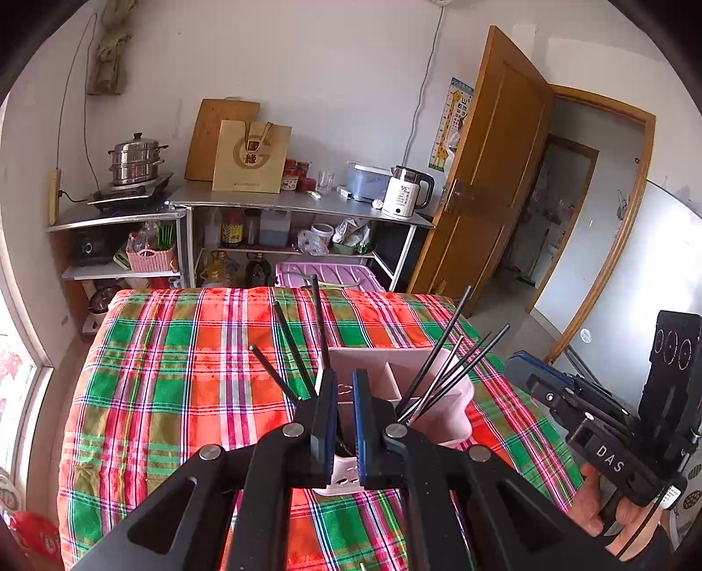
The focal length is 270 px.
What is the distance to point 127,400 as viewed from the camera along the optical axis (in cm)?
25.0

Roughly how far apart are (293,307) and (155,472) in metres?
0.366

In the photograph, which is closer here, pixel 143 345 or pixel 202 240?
pixel 143 345

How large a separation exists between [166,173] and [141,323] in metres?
1.142

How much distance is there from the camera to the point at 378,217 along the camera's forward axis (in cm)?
112.8

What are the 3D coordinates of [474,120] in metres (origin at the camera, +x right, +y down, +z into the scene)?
(0.605, -0.897, 0.957)

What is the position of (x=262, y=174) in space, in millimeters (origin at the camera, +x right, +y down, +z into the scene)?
(-376, -581, 1039)

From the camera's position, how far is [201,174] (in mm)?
1091

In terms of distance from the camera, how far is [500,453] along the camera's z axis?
12.51 inches

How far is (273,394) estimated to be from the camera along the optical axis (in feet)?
1.109

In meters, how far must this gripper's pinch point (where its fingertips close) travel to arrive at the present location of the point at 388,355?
0.140

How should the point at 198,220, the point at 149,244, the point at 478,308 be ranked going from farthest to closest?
the point at 478,308
the point at 198,220
the point at 149,244

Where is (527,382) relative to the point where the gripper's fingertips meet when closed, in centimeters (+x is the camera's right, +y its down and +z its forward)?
(11.7, 1.4, 1.2)

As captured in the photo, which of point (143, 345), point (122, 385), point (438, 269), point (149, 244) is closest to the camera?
point (122, 385)

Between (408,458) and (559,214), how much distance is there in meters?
4.172

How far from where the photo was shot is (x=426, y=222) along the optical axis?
1.253 metres

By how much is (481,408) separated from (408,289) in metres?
1.178

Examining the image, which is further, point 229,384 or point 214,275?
point 214,275

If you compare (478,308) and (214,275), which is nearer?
(214,275)

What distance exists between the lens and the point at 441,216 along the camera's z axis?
4.130 ft

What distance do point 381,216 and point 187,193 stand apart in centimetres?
85.2

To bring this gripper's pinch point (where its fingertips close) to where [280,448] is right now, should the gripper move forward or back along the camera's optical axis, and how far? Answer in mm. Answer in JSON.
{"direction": "back", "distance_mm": 61}

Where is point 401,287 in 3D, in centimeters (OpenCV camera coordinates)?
(30.2, -11.2, 149.6)

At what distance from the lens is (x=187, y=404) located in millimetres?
285

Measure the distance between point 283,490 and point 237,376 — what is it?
1.063 feet

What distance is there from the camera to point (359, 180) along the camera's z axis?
1259 millimetres

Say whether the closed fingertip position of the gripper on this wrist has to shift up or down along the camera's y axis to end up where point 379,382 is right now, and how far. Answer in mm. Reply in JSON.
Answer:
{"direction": "down", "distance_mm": 43}
